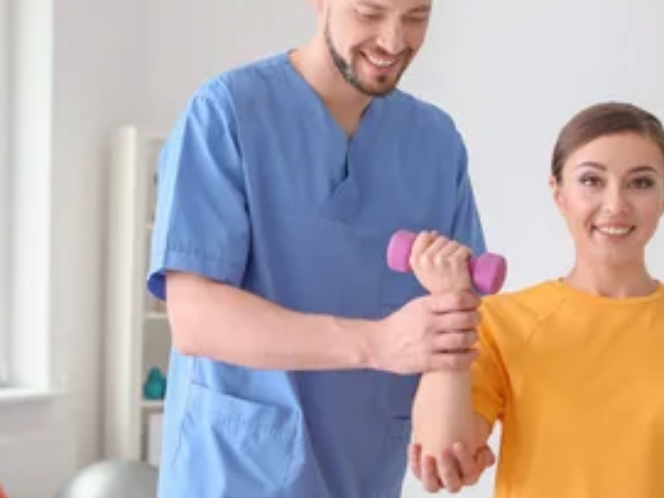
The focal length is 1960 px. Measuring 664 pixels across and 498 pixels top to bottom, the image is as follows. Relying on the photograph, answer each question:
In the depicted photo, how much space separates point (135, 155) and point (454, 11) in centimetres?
118

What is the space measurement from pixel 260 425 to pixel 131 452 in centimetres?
451

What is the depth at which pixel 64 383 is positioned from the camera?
6605 millimetres

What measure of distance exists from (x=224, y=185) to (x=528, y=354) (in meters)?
0.43

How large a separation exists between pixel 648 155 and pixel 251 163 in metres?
0.48

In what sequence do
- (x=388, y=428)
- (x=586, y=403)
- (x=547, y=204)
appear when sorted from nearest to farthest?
(x=586, y=403), (x=388, y=428), (x=547, y=204)

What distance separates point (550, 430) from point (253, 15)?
508cm

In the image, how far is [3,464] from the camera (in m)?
6.14

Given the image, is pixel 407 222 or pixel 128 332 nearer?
pixel 407 222

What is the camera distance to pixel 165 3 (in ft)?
23.2

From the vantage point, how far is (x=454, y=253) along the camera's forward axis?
1.87 m

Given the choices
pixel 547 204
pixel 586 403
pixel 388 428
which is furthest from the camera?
pixel 547 204

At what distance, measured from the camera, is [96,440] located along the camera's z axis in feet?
22.4

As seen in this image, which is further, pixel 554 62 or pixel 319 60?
pixel 554 62

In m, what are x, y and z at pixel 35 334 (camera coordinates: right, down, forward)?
(-0.99, 0.29, 6.54)

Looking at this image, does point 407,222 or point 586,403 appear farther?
point 407,222

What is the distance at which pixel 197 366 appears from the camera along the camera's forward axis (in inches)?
90.5

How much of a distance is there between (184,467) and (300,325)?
0.33m

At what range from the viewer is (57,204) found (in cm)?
658

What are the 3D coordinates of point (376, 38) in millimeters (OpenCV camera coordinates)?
(49, -234, 2191)

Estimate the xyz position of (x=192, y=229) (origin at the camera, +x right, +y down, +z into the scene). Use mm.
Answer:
(-156, -22, 2197)

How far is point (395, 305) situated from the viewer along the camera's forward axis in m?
2.32

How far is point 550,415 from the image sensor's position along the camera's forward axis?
1975mm
